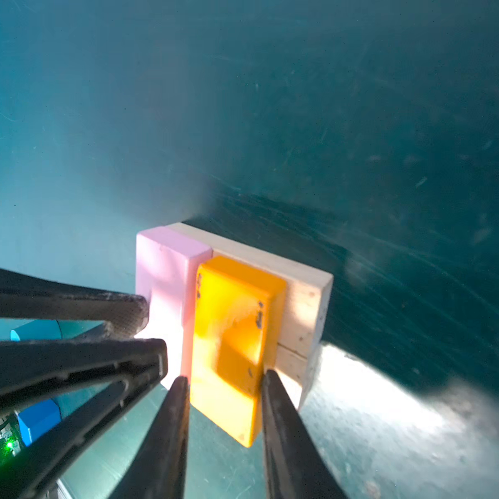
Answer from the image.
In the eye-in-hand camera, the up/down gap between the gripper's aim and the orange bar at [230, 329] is 0.019m up.
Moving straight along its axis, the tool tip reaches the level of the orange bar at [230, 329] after 0.006m.
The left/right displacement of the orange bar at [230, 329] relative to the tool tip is 0.005m right.
